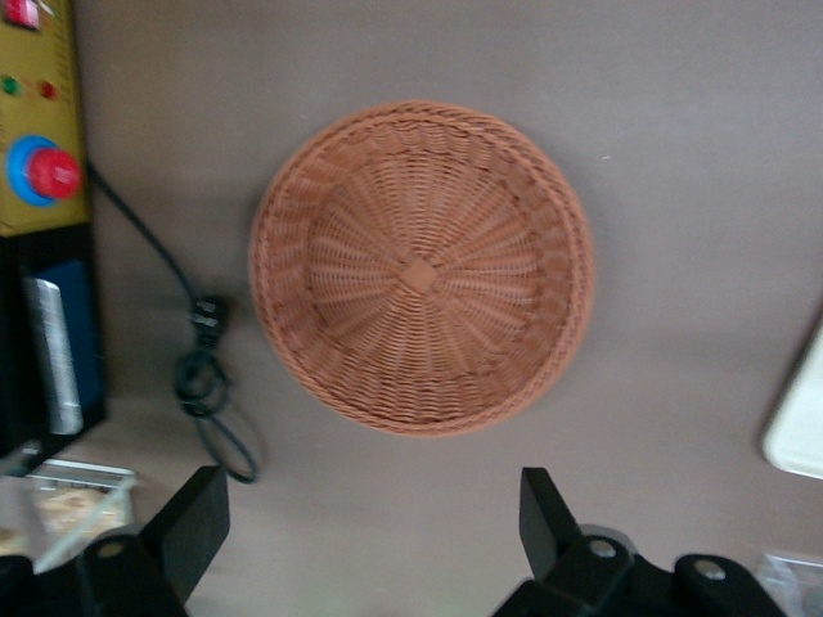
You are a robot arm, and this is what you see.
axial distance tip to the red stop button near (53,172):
28.1 cm
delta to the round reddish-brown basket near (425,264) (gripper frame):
Right by 2.3 cm, up by 4.9 cm, forward by 31.0 cm
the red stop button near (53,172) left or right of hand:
Left
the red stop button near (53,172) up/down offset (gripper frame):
Up by 12.8 cm
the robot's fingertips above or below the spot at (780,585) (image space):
Above
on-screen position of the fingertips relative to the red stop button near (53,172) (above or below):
Below
